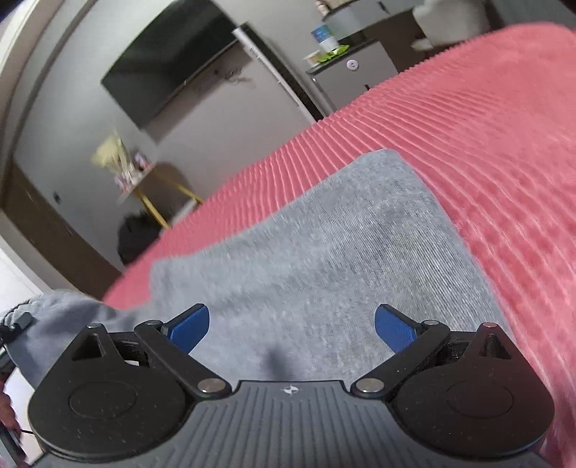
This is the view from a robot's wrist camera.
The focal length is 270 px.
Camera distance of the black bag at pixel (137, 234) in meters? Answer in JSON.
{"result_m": 1.74}
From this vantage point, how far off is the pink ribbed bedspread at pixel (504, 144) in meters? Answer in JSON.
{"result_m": 0.18}
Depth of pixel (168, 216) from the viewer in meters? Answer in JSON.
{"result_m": 1.96}
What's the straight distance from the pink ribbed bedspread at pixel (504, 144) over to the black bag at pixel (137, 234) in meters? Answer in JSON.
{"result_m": 2.05}
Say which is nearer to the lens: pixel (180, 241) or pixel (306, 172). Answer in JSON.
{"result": "pixel (306, 172)"}
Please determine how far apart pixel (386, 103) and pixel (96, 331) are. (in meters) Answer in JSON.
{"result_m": 0.48}
